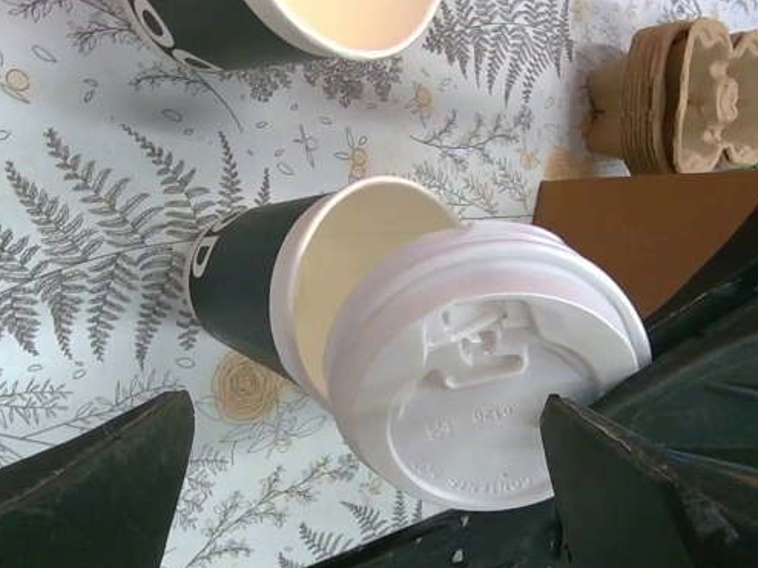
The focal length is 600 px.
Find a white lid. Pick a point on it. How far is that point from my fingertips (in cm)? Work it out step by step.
Where the fingertips would meet: pixel (367, 408), depth: about 14.9 cm
White lid: pixel (485, 318), depth: about 14.4 cm
Ahead = object depth - fingertip depth = 14.4 - 14.9 = -0.5 cm
Right of the fingertips: about 2.8 cm
Down from the fingertips: about -2.2 cm
Straight-line distance = sqrt(ahead^2 + right^2 + down^2) = sqrt((-0.5)^2 + 2.8^2 + (-2.2)^2) = 3.6 cm
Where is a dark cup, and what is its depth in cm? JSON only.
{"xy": [220, 16], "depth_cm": 19.0}
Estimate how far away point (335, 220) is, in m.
0.198
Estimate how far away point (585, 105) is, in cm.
45.9
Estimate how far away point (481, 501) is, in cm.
17.5
